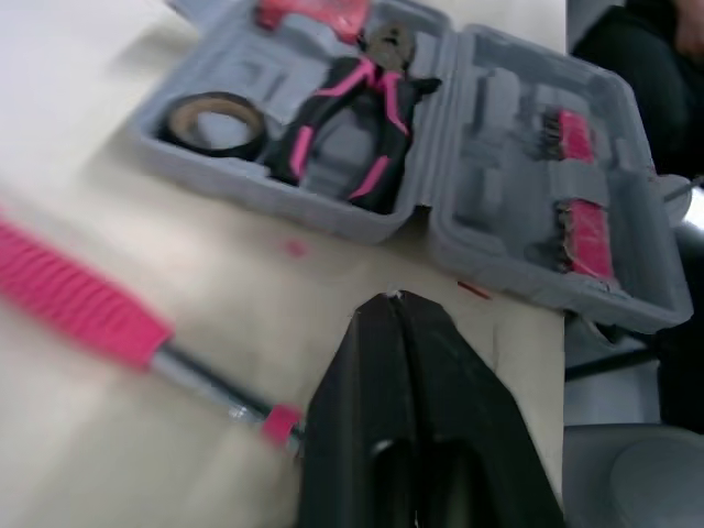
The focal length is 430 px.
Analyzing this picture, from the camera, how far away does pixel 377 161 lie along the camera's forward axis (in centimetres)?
18.8

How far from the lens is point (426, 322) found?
0.077m

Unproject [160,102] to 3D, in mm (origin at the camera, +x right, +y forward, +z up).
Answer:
(-81, 175, 66)

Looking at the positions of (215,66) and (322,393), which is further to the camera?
(215,66)

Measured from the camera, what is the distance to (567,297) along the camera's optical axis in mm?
172

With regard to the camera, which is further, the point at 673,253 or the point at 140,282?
the point at 673,253

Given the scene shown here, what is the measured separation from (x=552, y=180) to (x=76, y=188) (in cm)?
20.7

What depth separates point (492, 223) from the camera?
19.2 cm

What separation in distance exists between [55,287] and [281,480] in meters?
0.087

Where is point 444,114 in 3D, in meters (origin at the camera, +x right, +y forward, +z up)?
(0.043, 0.215, 0.074)

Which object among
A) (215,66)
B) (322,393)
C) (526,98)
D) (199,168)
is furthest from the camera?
(526,98)

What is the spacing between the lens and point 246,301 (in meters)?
0.149

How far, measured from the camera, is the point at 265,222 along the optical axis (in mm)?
169

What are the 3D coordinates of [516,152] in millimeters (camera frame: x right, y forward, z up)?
(82, 224, 58)

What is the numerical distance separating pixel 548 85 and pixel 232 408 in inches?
10.29

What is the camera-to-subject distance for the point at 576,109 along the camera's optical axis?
251mm

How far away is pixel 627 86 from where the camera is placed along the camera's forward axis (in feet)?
0.903

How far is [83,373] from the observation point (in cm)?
12.3

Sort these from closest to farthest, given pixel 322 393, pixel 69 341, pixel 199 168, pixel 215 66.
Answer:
pixel 322 393
pixel 69 341
pixel 199 168
pixel 215 66

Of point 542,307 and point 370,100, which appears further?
point 370,100

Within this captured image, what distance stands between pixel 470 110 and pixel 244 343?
168mm

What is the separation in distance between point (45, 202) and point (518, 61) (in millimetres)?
269

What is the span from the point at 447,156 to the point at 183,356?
0.448 ft
